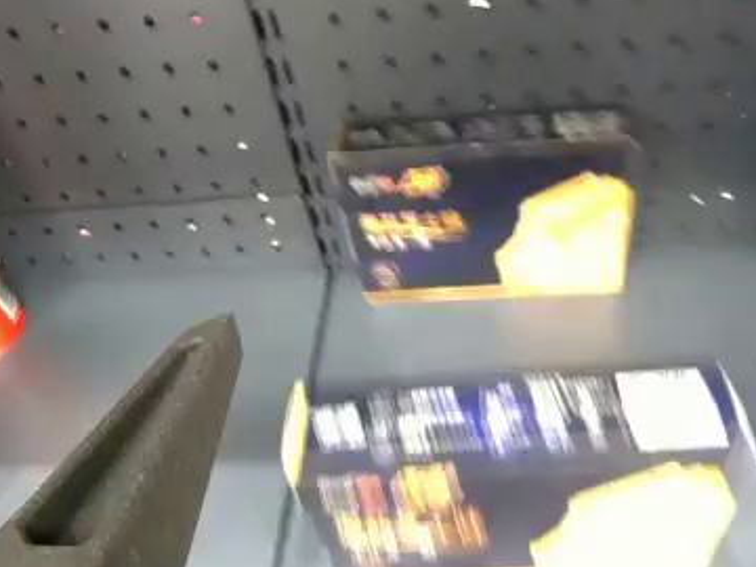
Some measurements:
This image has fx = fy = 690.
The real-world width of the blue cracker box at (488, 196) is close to 117 millimeters.
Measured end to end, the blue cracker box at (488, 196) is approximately 182 millimeters.
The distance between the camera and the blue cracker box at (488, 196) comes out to 424 millimeters.
